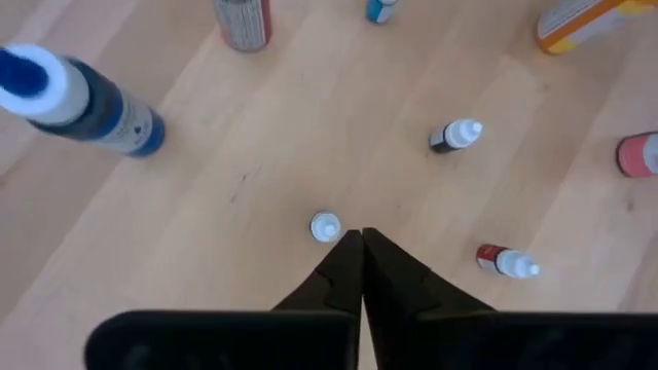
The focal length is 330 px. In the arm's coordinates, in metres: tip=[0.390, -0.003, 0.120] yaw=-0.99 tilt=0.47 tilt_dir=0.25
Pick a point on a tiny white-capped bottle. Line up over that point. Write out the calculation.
Tiny white-capped bottle: pixel (325, 222)
Spot straight below the gripper: (324, 235)
Error right in the picture ≈ 0.000 m
Error up in the picture ≈ 0.008 m
Picture right, in the arm's axes = (cos(yaw), sin(yaw)) = (cos(-0.99), sin(-0.99)) = (0.549, -0.836)
Picture up, in the arm's axes = (-sin(yaw), cos(yaw)) = (0.836, 0.549)
Move = error right · picture right + error up · picture up = 0.000 · (0.549, -0.836) + 0.008 · (0.836, 0.549) = (0.007, 0.004) m
Target = tip + move = (0.390, -0.003) + (0.007, 0.004) = (0.397, 0.001) m
Distance to move = √(0.007² + 0.004²) = 0.008 m
Lined up to begin with (within 0.02 m)? 0.008 < 0.02, so yes
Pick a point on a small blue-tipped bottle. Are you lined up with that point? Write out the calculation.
Small blue-tipped bottle: pixel (56, 93)
Spot straight below the gripper: (324, 235)
Error right in the picture ≈ -0.112 m
Error up in the picture ≈ 0.057 m
Picture right, in the arm's axes = (cos(yaw), sin(yaw)) = (cos(-0.99), sin(-0.99)) = (0.549, -0.836)
Picture up, in the arm's axes = (-sin(yaw), cos(yaw)) = (0.836, 0.549)
Move = error right · picture right + error up · picture up = -0.112 · (0.549, -0.836) + 0.057 · (0.836, 0.549) = (-0.014, 0.125) m
Target = tip + move = (0.390, -0.003) + (-0.014, 0.125) = (0.376, 0.122) m
Distance to move = √((-0.014)² + 0.125²) = 0.126 m
Lined up (within 0.02 m)? 0.126 ≥ 0.02, so no
